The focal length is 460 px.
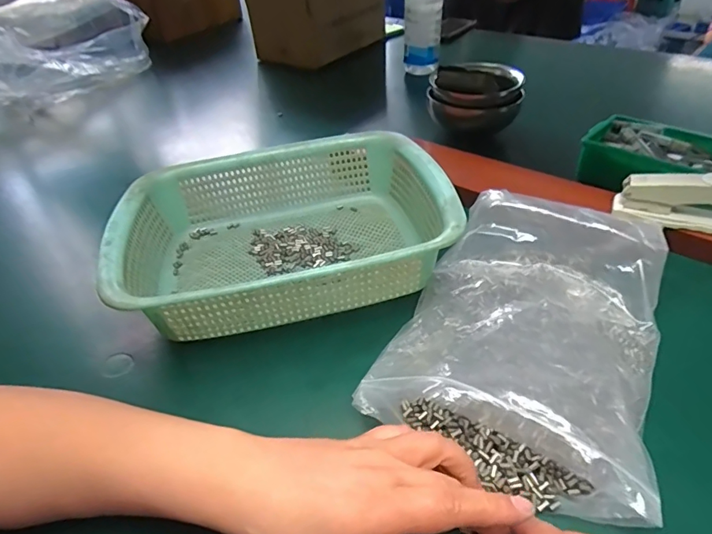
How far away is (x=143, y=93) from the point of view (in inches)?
40.53

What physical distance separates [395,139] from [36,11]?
3.504 feet

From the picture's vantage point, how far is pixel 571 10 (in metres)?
1.50

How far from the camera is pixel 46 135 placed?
0.95 metres

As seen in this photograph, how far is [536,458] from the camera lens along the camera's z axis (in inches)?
11.60

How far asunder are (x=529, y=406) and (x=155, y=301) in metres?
0.26

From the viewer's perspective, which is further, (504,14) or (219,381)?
(504,14)

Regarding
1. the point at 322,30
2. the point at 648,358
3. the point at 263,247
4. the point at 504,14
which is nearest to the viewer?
the point at 648,358

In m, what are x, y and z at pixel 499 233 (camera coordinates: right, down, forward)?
(0.130, -0.031, 0.421)

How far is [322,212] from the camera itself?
529 millimetres

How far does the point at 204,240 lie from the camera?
0.51 meters

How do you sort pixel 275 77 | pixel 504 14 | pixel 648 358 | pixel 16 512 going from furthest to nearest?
pixel 504 14 > pixel 275 77 > pixel 648 358 > pixel 16 512

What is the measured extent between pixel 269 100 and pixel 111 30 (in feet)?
1.20

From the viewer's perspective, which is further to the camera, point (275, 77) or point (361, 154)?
point (275, 77)

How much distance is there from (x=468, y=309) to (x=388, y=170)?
0.665 feet

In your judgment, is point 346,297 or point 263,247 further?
point 263,247

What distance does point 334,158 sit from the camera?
1.699ft

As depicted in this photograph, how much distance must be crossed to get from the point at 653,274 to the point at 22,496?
466mm

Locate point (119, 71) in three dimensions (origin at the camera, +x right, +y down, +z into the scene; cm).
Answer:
(-52.4, -43.2, 100.7)

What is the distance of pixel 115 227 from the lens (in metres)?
0.41

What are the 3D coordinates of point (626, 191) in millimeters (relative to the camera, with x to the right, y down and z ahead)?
(268, -75, 458)

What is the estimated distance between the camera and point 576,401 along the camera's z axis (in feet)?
1.06

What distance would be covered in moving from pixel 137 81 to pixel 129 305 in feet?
2.85
